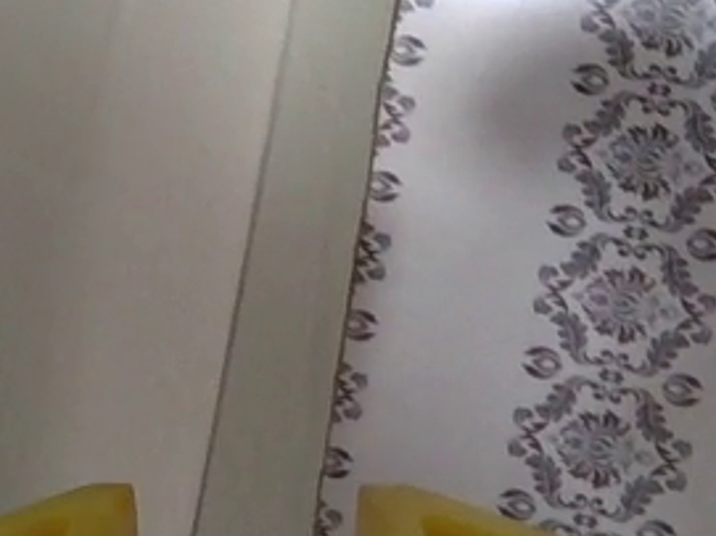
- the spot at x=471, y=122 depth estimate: 18 in
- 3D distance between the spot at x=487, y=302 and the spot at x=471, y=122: 3 in
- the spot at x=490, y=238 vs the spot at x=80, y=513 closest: the spot at x=80, y=513
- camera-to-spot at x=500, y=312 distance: 18 in
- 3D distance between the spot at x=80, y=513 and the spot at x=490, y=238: 15 in
